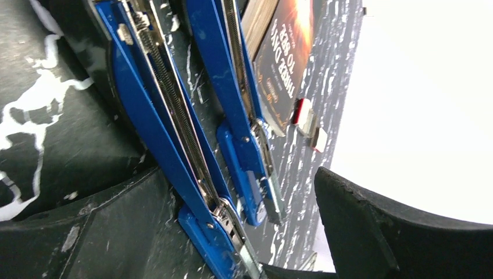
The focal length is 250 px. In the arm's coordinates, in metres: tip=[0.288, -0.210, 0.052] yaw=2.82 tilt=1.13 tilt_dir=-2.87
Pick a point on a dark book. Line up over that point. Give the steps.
Dark book: pixel (285, 49)
Where the gripper would land: (216, 166)
Error right in the picture ~ 0.137 m
Error up in the picture ~ 0.069 m
Picture right, in the arm's axes = (cos(yaw), sin(yaw)) = (cos(2.82), sin(2.82)) = (-0.949, 0.316)
Picture up, in the arm's axes = (-sin(yaw), cos(yaw)) = (-0.316, -0.949)
Move = error right * picture right + error up * picture up = 0.137 * (-0.949, 0.316) + 0.069 * (-0.316, -0.949) = (-0.152, -0.022) m
Goal = tip + move = (0.288, -0.210) + (-0.152, -0.022) = (0.136, -0.232) m
Length of the move = sqrt((-0.152)**2 + (-0.022)**2) = 0.154 m
Lined up already (within 0.02 m)? 0.154 >= 0.02, so no
